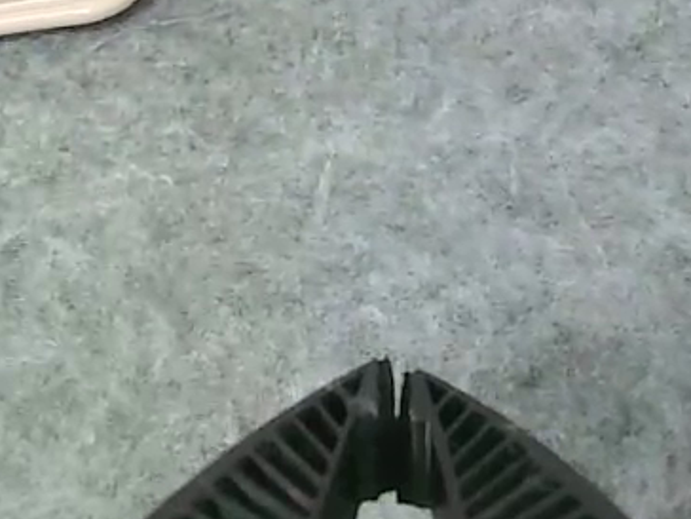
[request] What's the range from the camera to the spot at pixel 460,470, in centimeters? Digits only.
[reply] 10.8
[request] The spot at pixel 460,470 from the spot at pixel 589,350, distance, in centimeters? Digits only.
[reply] 7.0
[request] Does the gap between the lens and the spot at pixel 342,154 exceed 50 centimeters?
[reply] No.
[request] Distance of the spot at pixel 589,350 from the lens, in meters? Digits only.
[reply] 0.168
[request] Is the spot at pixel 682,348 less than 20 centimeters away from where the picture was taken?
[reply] Yes.
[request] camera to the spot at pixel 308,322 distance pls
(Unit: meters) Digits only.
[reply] 0.185
